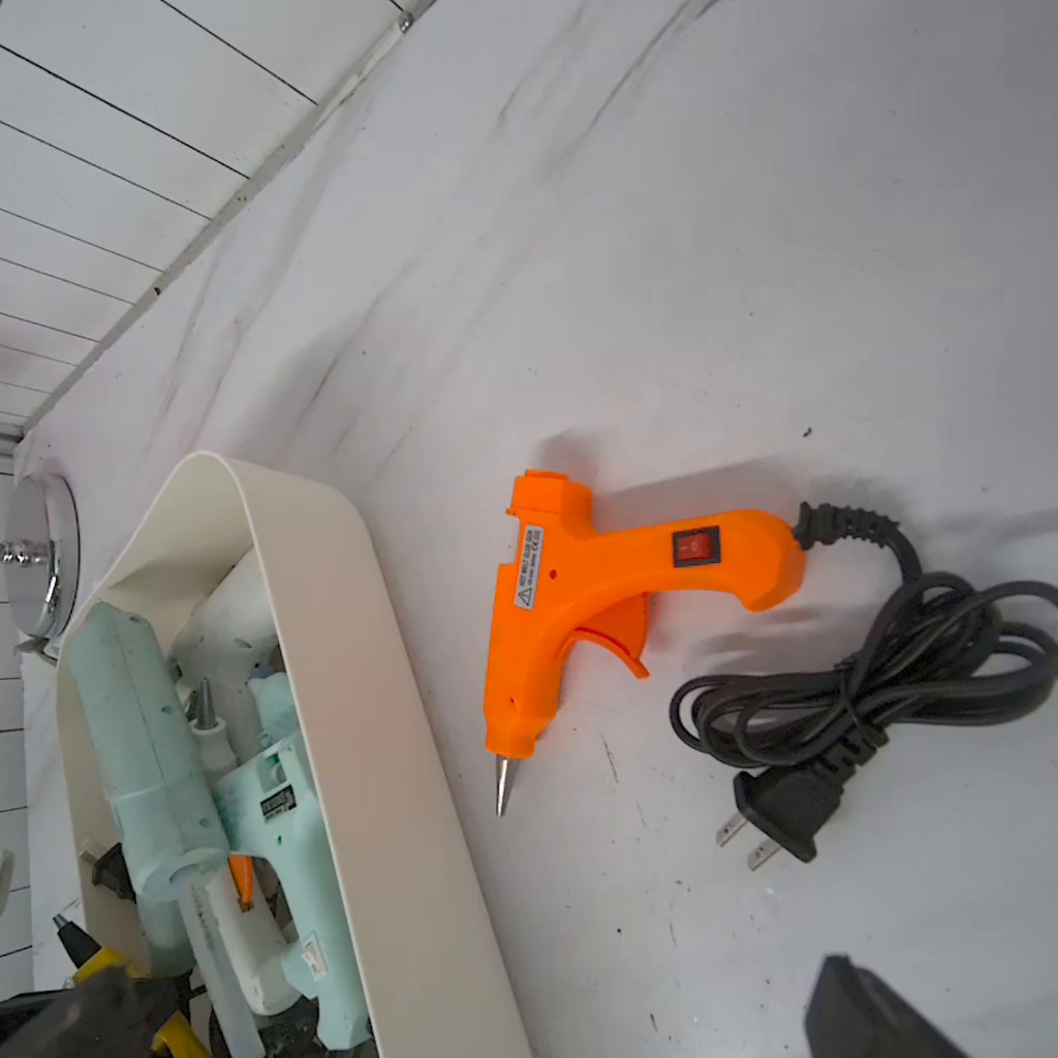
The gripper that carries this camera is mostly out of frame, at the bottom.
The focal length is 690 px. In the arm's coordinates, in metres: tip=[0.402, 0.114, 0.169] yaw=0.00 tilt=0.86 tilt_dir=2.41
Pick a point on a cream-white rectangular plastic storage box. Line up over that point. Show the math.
Cream-white rectangular plastic storage box: pixel (375, 764)
Spot straight below the gripper: (806, 829)
Gap right in the picture: about -0.155 m
Gap up in the picture: about 0.006 m
Picture right, in the arm's axes = (cos(yaw), sin(yaw)) = (cos(0.00), sin(0.00)) = (1.000, 0.000)
Picture up, in the arm's axes = (-sin(yaw), cos(yaw)) = (0.000, 1.000)
Move = gap right * picture right + gap up * picture up = -0.155 * (1.000, 0.000) + 0.006 * (0.000, 1.000) = (-0.155, 0.006) m
Target = tip + move = (0.402, 0.114) + (-0.155, 0.006) = (0.247, 0.120) m
Length of the move = sqrt((-0.155)^2 + 0.006^2) = 0.155 m
Lined up already (within 0.02 m)? 0.155 >= 0.02, so no
